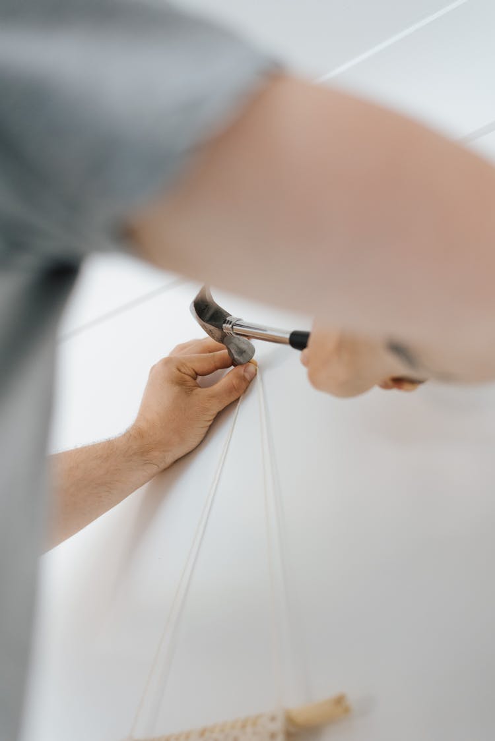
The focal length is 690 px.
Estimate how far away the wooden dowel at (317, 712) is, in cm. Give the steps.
Edge pixels: (285, 724), (350, 705)
True span ~ 7.0 cm
Span in the image = sqrt((350 - 285)**2 + (724 - 705)**2) = 68 px
Distance = focal length * true span / span in the image = 690 * 7.0 / 68 = 71.0 cm
